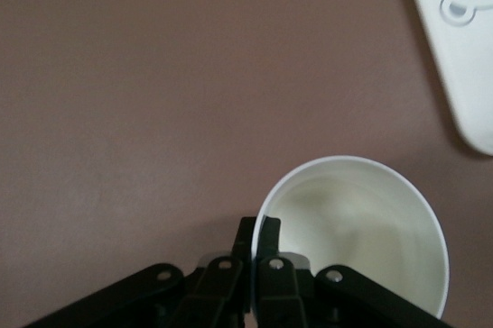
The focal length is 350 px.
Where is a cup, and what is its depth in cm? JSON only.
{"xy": [347, 210], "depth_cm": 19.2}
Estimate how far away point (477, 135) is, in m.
0.29
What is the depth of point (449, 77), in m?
0.30
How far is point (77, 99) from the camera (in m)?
0.29
